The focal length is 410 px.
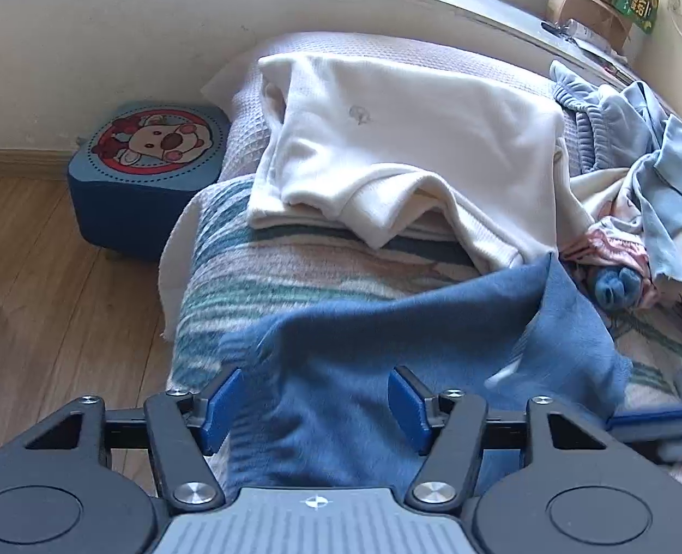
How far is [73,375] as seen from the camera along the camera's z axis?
0.543 meters

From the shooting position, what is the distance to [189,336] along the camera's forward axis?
9.84 inches

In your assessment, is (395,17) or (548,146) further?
(395,17)

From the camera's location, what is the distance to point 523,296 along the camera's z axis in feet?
0.906

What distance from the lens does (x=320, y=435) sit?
190 mm

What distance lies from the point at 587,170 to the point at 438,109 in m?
0.209

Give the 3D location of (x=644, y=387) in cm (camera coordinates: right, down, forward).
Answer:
(28.8, 10.2, 29.4)

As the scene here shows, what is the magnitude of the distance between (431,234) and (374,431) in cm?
17.6

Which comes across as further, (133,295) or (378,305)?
(133,295)

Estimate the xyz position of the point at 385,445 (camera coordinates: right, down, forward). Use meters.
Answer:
(0.023, 0.085, 0.192)

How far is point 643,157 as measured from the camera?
15.06 inches

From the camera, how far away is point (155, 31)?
0.564 m

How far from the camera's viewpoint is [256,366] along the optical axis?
19.8 centimetres

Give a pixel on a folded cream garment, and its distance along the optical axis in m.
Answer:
(414, 149), 0.338 m

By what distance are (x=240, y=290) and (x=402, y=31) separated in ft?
1.842

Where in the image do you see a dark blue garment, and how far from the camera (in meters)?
(414, 345), 0.231 meters

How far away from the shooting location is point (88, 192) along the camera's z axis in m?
0.522

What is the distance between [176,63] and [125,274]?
15.86 inches

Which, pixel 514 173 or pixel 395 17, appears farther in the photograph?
pixel 395 17
